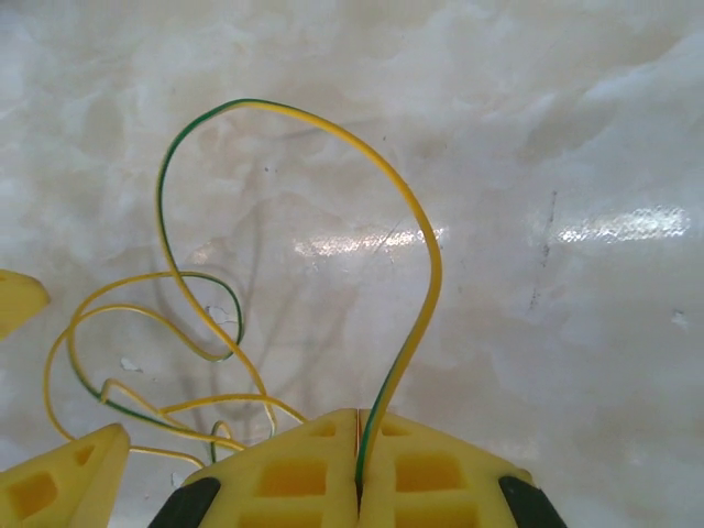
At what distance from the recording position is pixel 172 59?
0.161 metres

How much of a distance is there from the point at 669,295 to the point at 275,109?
138mm

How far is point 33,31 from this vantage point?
0.177 m

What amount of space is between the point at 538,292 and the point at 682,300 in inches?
1.55

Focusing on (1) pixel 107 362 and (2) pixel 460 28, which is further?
(1) pixel 107 362

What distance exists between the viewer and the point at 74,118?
177mm

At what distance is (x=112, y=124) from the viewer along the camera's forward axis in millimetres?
172

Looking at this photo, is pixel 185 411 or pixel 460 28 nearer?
pixel 460 28

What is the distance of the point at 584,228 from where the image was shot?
0.130 m

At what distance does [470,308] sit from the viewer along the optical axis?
0.465 feet

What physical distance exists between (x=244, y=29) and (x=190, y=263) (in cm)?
8.8

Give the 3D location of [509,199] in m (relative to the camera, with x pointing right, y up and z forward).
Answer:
(0.049, 0.022, 0.135)

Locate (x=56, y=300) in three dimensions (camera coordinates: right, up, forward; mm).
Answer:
(-132, -14, 191)

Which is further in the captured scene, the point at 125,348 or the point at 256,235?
the point at 125,348

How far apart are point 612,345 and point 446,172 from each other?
0.074 metres

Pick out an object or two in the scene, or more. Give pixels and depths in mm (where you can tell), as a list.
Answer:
- tabletop [572,132]: 128 mm
- yellow-and-green cable [439,281]

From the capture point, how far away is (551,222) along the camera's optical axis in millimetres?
132

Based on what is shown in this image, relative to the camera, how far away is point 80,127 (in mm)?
176
